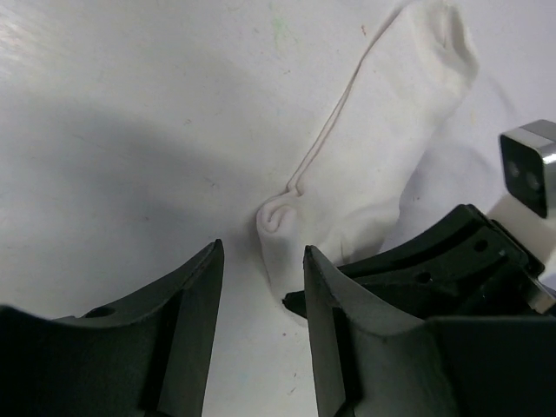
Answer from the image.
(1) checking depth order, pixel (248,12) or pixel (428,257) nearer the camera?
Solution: Pixel (248,12).
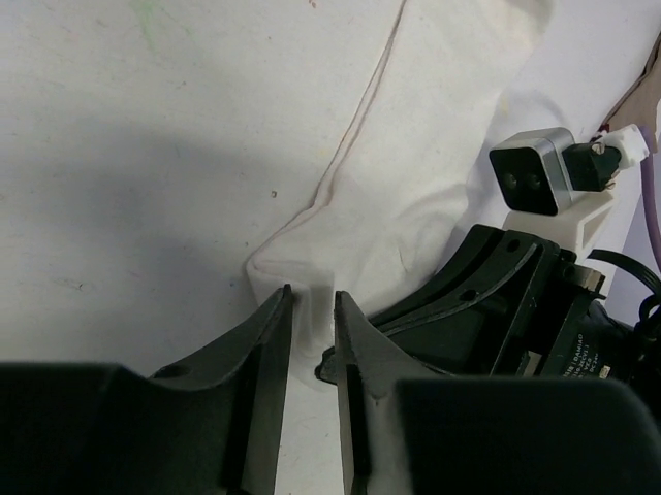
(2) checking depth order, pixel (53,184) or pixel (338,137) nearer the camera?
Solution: Pixel (53,184).
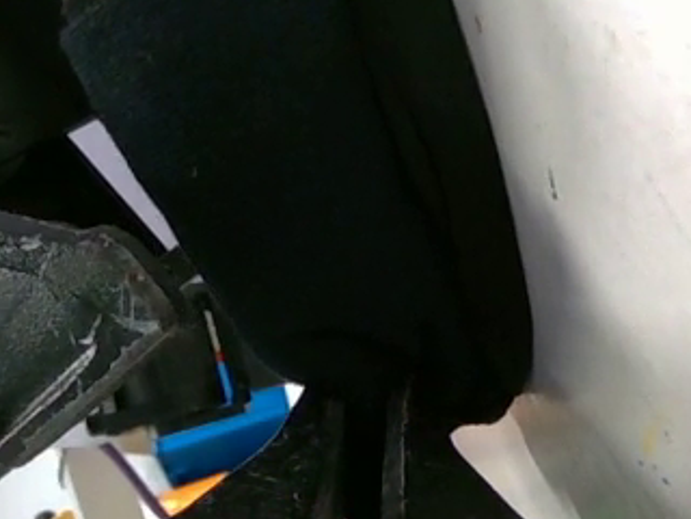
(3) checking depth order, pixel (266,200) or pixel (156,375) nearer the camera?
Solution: Pixel (266,200).
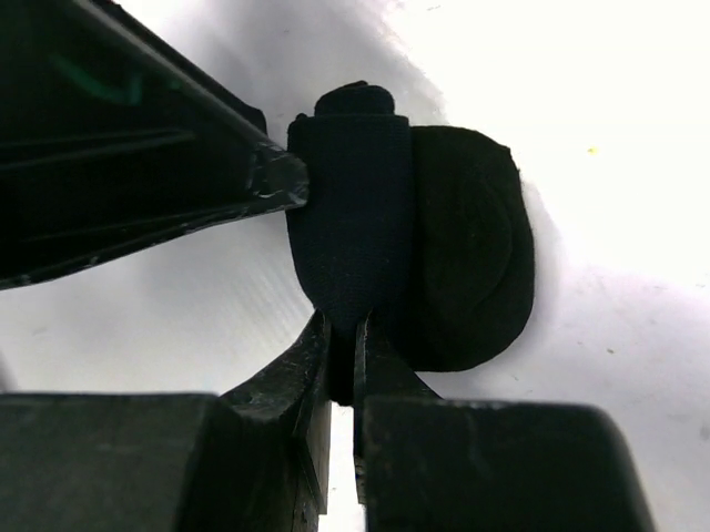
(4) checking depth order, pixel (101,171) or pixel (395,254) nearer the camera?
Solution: Pixel (101,171).
